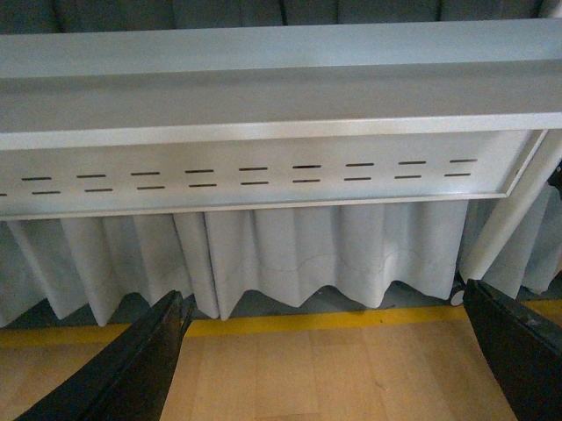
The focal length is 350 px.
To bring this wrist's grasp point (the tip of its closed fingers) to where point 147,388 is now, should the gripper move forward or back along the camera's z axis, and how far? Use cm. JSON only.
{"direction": "back", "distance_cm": 2.2}

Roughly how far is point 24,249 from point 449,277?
87.0 cm

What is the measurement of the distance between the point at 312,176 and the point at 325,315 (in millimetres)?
371

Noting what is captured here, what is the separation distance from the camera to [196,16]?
0.516 meters

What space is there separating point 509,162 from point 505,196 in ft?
0.243

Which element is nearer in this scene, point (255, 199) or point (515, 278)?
point (255, 199)

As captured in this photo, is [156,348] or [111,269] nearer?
[156,348]

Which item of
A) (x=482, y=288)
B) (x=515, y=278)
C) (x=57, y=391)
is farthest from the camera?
(x=515, y=278)

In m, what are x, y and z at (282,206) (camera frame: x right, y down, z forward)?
(0.001, -0.014, 0.610)

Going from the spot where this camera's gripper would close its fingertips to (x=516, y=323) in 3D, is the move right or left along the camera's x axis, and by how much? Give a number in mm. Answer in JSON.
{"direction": "right", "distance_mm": 45}

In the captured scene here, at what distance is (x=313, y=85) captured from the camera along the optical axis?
0.496 metres

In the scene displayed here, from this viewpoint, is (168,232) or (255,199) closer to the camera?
(255,199)

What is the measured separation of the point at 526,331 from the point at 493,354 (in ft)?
0.050

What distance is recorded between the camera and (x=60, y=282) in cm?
74.9

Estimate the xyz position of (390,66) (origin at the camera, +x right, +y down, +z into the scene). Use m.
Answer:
(0.168, -0.230, 0.537)

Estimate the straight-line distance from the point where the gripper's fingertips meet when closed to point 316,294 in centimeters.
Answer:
72.1

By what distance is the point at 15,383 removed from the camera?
68.8cm

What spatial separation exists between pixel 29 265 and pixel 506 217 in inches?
38.59

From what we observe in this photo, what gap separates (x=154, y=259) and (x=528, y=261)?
81.1 centimetres

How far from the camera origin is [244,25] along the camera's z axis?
1.730 ft

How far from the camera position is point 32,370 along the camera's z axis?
2.329 feet

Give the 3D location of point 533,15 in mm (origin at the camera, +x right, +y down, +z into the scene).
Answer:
(386, -306, 532)

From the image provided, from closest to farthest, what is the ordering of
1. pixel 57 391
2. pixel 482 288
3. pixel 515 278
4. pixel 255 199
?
pixel 57 391 → pixel 482 288 → pixel 255 199 → pixel 515 278

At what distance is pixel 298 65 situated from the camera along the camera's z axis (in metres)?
0.559

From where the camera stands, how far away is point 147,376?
0.078 meters

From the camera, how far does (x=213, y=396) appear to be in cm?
65.8

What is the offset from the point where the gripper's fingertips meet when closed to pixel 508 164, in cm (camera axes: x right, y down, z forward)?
(35.1, -10.2, 44.8)
